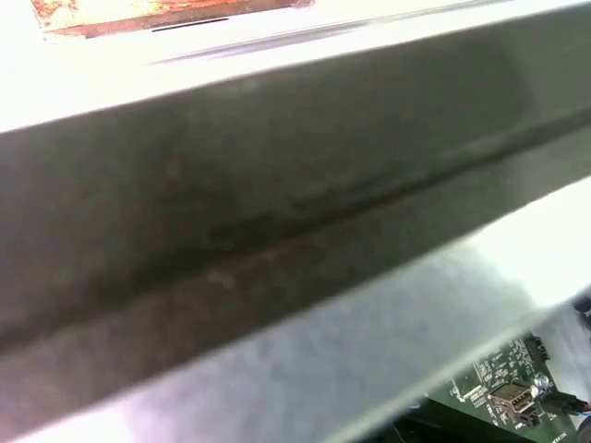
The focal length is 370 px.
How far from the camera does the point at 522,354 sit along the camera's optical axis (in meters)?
0.197

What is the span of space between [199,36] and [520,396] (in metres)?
0.250

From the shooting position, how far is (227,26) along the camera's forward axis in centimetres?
20.6

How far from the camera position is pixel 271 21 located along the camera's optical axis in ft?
0.704

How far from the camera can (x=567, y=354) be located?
0.222 meters

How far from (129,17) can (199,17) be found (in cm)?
3.7

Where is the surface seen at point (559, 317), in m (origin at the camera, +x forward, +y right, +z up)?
(0.226, 0.166, -0.058)

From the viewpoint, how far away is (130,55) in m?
0.188

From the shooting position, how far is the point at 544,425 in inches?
7.56

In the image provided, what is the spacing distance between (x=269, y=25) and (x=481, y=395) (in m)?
0.234

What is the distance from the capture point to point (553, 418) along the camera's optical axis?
0.194m

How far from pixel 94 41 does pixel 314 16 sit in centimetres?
12.5

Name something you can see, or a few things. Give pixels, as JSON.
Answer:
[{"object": "grey case wall", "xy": [276, 231]}]

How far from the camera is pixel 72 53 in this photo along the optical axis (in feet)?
0.592

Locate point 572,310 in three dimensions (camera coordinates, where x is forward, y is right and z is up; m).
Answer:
(0.229, 0.176, -0.054)
